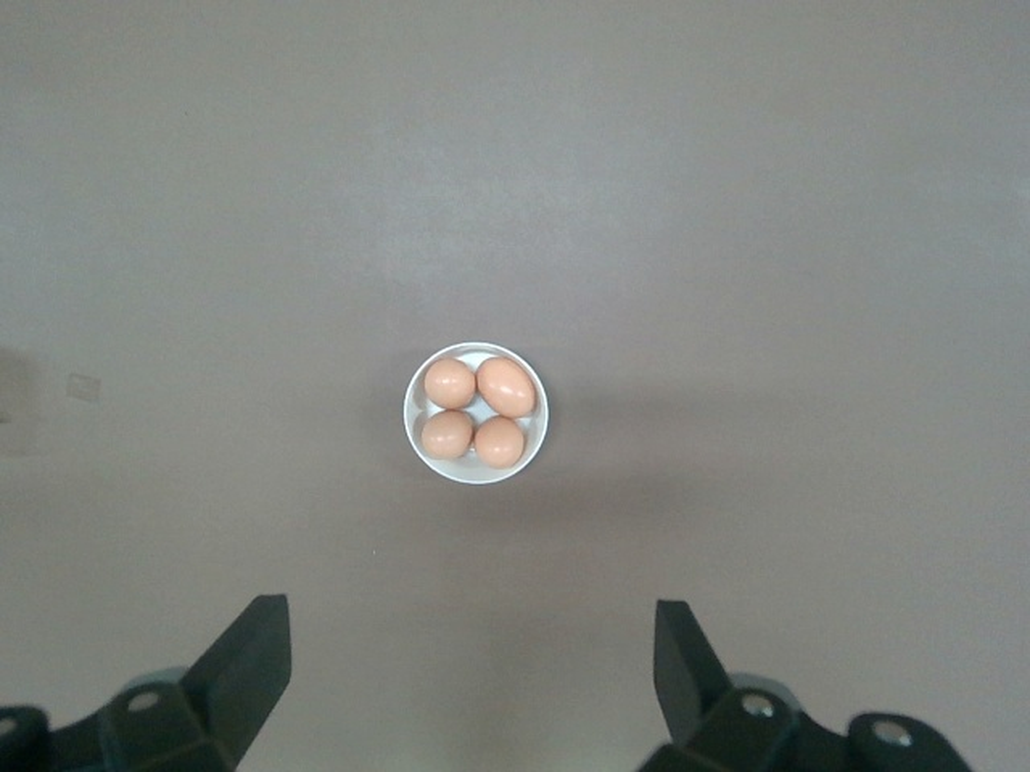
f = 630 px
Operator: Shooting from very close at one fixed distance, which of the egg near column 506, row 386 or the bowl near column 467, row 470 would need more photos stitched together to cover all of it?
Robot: the bowl
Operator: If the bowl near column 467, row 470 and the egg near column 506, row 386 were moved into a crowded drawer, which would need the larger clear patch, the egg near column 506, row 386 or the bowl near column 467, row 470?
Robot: the bowl
